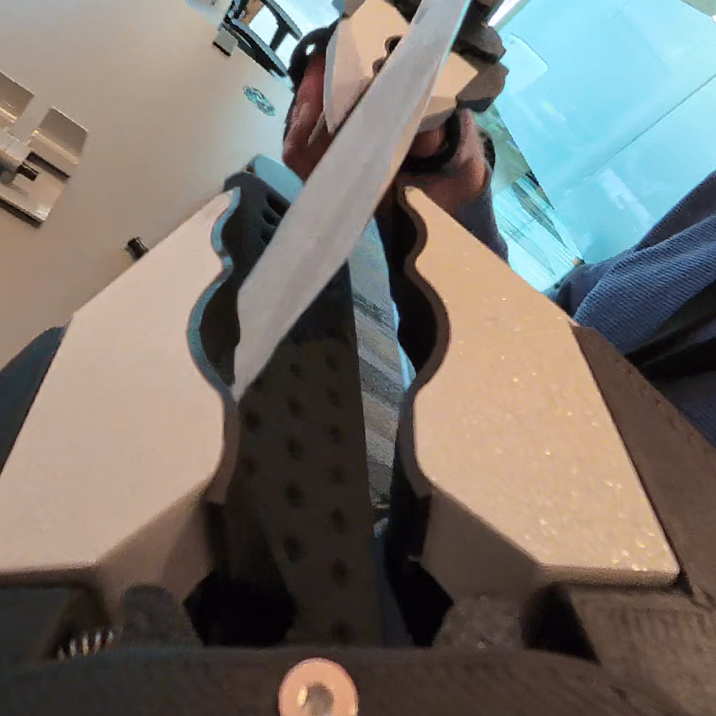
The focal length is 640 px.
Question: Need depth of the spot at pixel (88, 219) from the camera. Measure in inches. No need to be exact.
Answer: 11 in

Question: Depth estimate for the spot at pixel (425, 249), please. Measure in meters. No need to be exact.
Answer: 0.11 m

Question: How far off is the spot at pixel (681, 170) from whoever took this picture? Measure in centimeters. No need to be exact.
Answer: 248 cm

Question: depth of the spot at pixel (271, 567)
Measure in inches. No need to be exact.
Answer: 9 in

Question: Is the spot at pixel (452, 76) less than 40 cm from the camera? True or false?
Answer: true

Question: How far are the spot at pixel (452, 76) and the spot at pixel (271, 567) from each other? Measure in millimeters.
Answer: 208 mm

